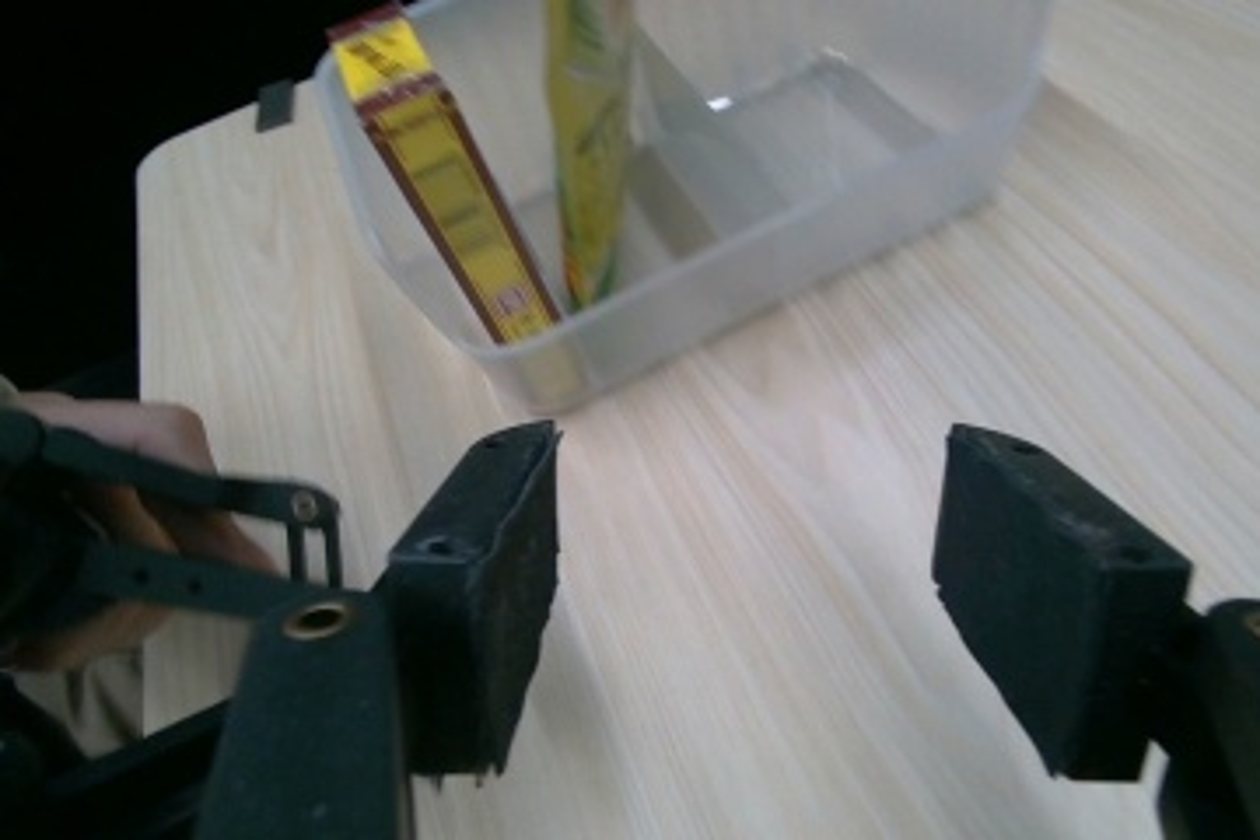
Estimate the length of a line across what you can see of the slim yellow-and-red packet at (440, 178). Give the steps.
Physical size ~ 2.2 cm
Endpoints: (408, 195), (480, 159)
Size in the image = sqrt((480 - 408)**2 + (195 - 159)**2) = 80 px
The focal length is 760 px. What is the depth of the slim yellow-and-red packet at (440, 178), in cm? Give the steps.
Distance from the camera = focal length * physical size / size in the image = 760 * 2.2 / 80 = 20.9 cm
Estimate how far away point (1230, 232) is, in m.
0.27
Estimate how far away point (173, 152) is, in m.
0.44
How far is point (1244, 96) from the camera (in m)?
0.31
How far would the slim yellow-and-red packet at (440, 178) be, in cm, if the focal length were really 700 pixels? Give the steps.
Distance from the camera = focal length * physical size / size in the image = 700 * 2.2 / 80 = 19.3 cm
